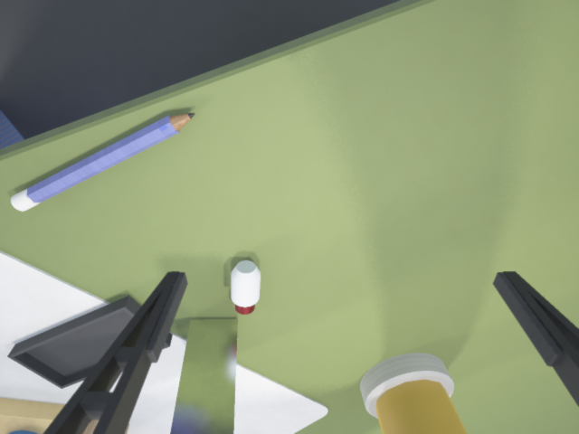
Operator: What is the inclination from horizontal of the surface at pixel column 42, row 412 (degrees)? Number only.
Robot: 90
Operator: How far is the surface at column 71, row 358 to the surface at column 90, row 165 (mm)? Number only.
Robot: 185
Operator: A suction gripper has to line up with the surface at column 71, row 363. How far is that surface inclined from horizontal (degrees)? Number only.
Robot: 0
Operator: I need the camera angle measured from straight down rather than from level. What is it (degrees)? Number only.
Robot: 34
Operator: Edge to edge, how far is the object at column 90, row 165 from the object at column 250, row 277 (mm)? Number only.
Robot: 95
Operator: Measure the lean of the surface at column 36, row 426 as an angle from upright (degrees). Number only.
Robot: 90
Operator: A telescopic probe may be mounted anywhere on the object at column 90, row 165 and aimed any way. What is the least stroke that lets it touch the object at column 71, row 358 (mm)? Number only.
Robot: 87
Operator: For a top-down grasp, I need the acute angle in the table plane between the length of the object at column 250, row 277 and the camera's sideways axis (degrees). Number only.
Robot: 85
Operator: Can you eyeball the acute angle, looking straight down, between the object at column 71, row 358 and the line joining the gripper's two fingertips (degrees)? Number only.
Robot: 23
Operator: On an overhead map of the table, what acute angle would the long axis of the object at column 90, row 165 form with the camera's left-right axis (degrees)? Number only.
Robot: 24
